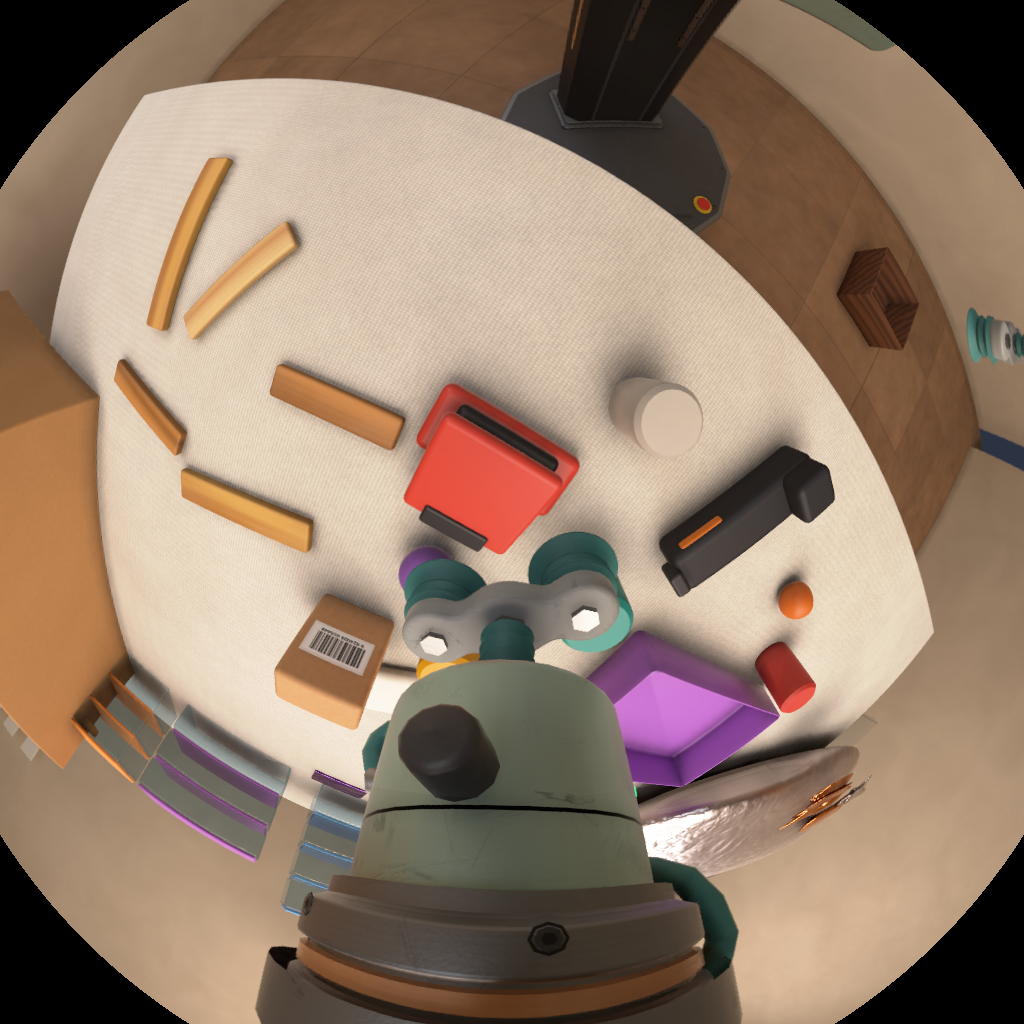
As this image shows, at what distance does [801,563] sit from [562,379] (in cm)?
37.9

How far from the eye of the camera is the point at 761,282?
2.627 feet

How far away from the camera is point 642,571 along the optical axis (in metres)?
0.361

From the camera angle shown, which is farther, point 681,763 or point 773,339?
point 681,763

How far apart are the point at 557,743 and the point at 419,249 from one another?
1.082 feet

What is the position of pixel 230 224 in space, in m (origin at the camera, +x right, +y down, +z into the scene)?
(-0.290, -0.296, 0.210)

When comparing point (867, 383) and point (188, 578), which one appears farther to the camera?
point (867, 383)

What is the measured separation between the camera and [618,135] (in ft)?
1.564

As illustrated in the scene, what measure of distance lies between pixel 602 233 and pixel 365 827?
1.169ft

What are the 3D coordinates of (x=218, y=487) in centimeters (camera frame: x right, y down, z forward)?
(-32.5, -2.7, 31.2)

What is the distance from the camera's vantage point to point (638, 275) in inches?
9.79

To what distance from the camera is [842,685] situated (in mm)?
491

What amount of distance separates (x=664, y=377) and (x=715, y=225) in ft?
3.292

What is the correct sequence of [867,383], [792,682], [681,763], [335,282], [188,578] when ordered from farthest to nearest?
[867,383] > [681,763] > [188,578] > [792,682] > [335,282]

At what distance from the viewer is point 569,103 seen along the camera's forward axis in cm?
40.1

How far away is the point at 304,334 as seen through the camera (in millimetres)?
267

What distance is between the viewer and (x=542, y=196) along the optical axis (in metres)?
0.222

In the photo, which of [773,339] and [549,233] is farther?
[773,339]

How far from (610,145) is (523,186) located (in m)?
0.638

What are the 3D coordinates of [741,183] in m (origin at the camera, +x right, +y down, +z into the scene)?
(0.738, -1.056, 0.659)

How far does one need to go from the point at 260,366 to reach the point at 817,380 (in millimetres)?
567

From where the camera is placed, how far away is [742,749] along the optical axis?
0.548 meters

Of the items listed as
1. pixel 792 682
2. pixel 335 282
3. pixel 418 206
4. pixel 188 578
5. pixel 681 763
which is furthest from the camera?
pixel 681 763
